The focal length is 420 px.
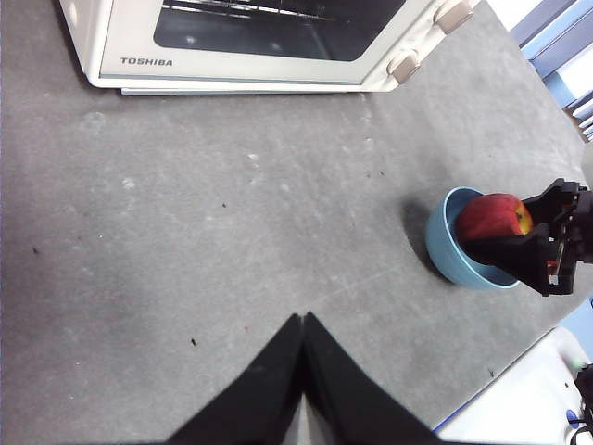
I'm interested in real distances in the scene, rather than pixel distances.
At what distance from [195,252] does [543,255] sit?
31.3 centimetres

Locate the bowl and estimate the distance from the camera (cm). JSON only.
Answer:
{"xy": [449, 251], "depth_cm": 42.8}

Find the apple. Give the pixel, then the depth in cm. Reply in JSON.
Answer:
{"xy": [490, 216], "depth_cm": 44.0}

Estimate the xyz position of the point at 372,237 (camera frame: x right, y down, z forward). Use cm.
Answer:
(7.4, 1.6, 45.4)

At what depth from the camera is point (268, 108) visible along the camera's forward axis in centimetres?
46.1

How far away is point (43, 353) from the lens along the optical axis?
0.868 feet

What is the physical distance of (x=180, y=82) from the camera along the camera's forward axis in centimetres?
37.2

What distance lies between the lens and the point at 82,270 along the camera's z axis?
0.973ft

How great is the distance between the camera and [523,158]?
2.336 feet

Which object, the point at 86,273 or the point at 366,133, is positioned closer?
the point at 86,273

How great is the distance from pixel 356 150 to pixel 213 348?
0.955 feet

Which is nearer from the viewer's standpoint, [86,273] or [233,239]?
[86,273]

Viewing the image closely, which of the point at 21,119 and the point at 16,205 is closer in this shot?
the point at 16,205

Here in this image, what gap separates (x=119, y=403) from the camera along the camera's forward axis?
0.897 ft

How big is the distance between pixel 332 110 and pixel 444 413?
352 millimetres

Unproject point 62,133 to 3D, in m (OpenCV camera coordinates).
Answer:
(-0.190, -0.070, 0.333)

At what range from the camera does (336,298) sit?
1.295ft

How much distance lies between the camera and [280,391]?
84 mm

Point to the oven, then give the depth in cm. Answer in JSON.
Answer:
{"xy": [249, 47], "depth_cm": 37.2}

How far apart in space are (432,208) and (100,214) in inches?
14.91
